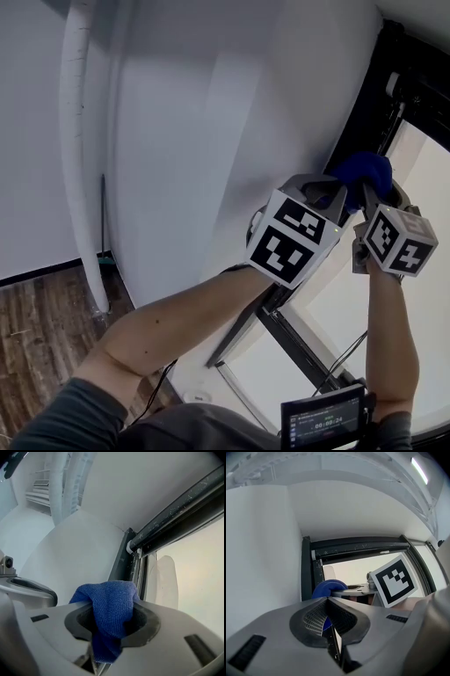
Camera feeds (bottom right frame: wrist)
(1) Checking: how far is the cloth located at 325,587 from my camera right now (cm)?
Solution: The depth is 14.1 centimeters.
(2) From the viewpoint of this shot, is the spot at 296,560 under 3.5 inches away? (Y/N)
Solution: N
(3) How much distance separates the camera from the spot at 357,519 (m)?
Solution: 0.324 meters, roughly.
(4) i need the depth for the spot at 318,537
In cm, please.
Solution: Around 35.3 centimeters.
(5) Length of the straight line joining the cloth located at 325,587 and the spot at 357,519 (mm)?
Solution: It comes to 373 millimeters.
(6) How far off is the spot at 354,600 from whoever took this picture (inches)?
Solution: Around 4.9 inches.
